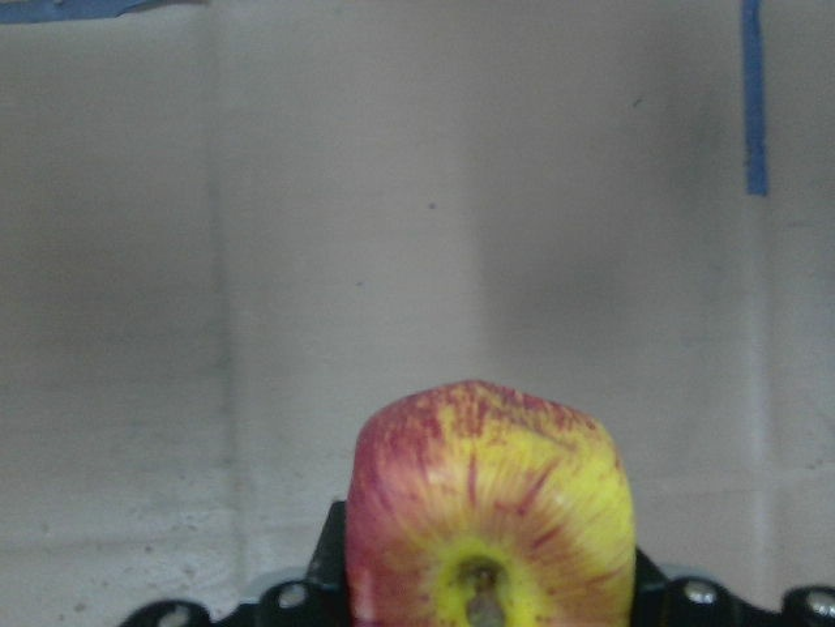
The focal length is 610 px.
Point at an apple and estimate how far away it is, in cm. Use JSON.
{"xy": [488, 506], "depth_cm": 12.6}
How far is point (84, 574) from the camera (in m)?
0.27
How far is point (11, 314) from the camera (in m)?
0.27
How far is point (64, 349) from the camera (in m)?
0.27
